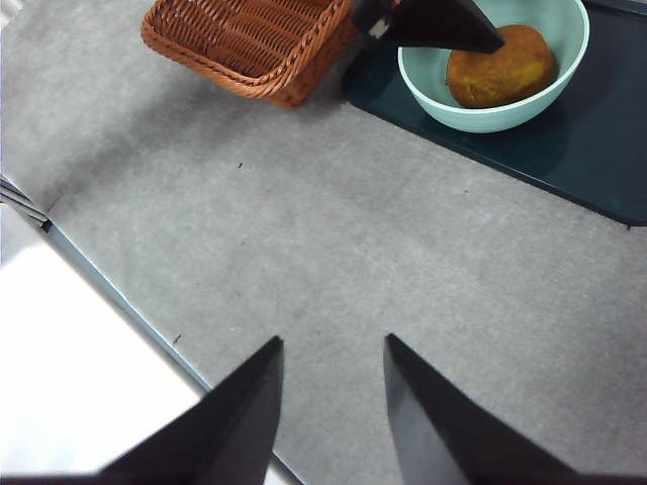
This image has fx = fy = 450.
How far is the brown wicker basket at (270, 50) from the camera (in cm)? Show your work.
Actual size ≈ 16.1 cm
Edge pixels: (159, 53), (340, 53)
Apparent size = 340 - 159 = 181 px
Distance = focal length · actual size / apparent size = 450 · 16.1 / 181 = 40.0 cm
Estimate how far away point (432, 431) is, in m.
0.08
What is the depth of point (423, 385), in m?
0.09
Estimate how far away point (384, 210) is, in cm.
34.7
